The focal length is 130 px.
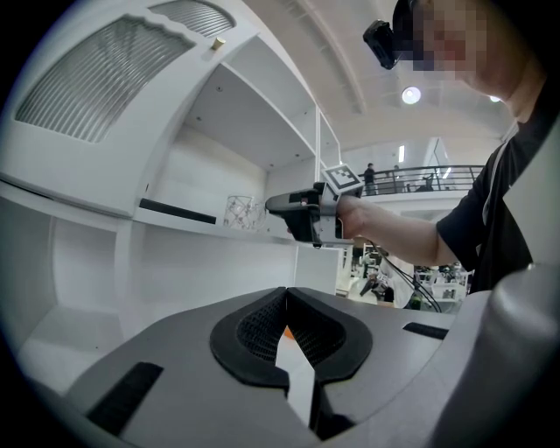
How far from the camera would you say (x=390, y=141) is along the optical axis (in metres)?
3.18

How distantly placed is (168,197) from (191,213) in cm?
22.6

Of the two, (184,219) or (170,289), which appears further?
(170,289)

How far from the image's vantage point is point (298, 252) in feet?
2.42

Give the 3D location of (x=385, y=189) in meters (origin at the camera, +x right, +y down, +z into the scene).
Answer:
(2.924, -0.981, 3.188)

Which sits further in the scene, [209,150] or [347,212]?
[209,150]

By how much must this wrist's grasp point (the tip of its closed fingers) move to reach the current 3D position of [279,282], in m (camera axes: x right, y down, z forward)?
(-0.028, 0.246, 0.531)

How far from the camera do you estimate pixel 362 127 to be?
10.408 ft

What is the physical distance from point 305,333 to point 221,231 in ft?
0.53

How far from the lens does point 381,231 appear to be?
200mm

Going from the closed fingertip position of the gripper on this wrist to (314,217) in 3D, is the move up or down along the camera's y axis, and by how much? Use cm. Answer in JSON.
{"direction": "up", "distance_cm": 6.5}

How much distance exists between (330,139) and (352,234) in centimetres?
70.3

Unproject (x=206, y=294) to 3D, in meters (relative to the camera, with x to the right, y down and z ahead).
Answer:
(-0.252, 0.234, 0.371)

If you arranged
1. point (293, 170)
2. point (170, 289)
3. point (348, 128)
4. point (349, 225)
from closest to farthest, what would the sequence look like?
point (349, 225) → point (170, 289) → point (293, 170) → point (348, 128)

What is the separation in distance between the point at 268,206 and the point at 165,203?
0.29 metres

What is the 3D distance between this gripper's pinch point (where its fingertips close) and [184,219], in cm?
14.6

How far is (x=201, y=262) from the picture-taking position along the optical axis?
36.9cm

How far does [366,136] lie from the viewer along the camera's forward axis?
334.9 cm

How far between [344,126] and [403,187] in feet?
8.39

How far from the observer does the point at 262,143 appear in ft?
1.31

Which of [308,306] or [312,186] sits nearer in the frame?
[308,306]

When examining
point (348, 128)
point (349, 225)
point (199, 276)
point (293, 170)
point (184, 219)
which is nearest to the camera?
point (184, 219)

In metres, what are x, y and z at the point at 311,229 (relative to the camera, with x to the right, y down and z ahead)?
(0.056, 0.013, 0.265)

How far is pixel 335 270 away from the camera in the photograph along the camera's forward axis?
60.6 centimetres

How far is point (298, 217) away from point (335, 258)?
0.46 m

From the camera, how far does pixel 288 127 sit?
0.33 meters

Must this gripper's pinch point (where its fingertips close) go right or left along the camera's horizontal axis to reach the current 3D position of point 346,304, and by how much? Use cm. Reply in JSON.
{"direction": "right", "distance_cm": 3.1}
